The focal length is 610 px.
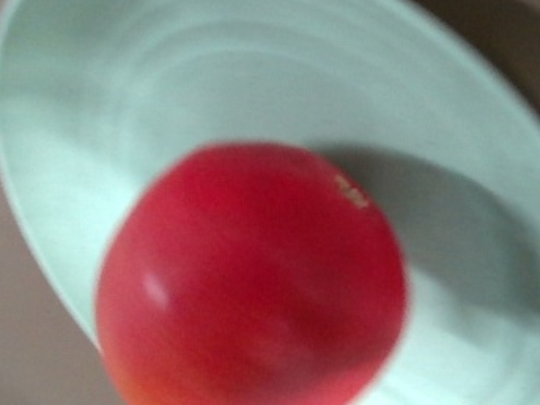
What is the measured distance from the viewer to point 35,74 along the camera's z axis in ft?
0.685

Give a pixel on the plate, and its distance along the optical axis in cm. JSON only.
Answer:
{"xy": [501, 230], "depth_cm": 15.2}

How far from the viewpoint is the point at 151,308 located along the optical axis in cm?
13.8

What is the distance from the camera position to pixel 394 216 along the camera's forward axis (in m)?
0.173

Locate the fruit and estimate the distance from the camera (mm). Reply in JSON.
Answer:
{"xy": [251, 293], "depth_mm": 132}

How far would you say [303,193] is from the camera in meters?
0.140

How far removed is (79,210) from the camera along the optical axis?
25.2 centimetres

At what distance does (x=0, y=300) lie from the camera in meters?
0.413

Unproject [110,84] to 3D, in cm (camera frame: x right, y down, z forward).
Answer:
(-5.3, -3.9, 20.8)

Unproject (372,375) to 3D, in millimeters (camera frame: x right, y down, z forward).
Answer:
(25, 42, 147)

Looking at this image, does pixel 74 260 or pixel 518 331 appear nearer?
pixel 518 331

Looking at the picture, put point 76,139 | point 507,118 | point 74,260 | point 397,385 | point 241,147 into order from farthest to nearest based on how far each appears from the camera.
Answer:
point 74,260 > point 76,139 > point 397,385 > point 241,147 > point 507,118

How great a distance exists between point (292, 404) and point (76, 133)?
137 mm

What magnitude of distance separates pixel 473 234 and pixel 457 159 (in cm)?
2.3

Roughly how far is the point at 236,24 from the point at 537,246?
9.7 centimetres

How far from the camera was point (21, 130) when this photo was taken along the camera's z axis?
0.746 feet

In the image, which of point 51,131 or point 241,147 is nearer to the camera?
point 241,147

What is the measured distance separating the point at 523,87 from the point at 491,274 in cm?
5.3

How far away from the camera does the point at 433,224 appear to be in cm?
16.5
